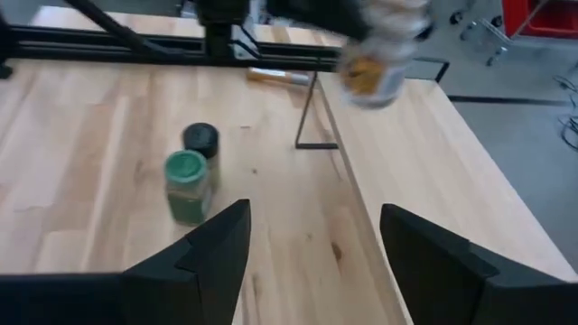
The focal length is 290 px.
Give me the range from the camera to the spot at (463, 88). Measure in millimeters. 2258 millimeters from the camera.
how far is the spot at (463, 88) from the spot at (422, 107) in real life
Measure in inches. approx 88.7 inches
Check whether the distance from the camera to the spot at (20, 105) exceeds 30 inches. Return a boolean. false
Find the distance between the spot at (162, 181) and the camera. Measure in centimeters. Its depth is about 42.1 centimeters.
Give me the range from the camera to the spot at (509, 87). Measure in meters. Approximately 2.402 meters.
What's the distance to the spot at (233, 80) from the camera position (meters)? Around 0.589 meters.
